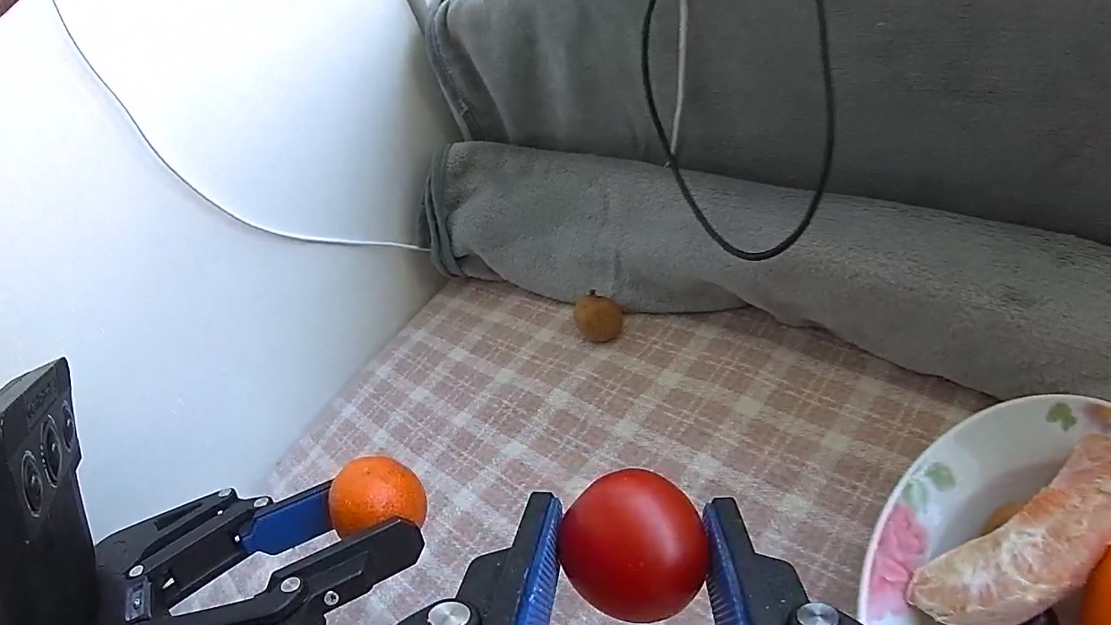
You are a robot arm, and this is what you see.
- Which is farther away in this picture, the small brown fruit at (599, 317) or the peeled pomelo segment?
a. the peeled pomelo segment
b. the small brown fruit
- b. the small brown fruit
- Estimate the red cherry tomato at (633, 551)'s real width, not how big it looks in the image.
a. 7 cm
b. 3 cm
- b. 3 cm
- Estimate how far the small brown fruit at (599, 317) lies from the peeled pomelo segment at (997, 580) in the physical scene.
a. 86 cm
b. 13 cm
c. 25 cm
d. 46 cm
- c. 25 cm
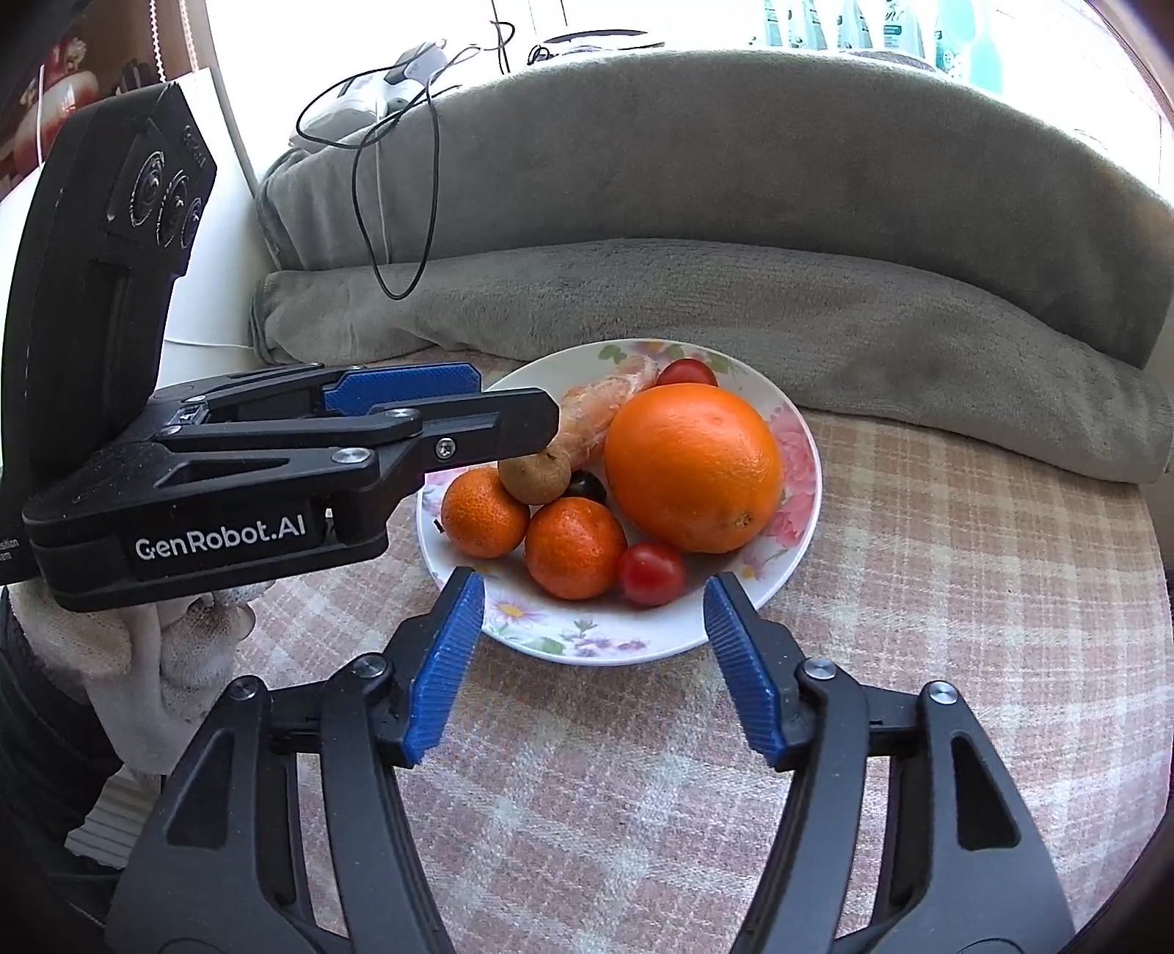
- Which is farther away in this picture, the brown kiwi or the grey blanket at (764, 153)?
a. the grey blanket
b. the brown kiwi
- a. the grey blanket
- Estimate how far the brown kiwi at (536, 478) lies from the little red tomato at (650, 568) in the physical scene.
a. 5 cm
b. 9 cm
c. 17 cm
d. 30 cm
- a. 5 cm
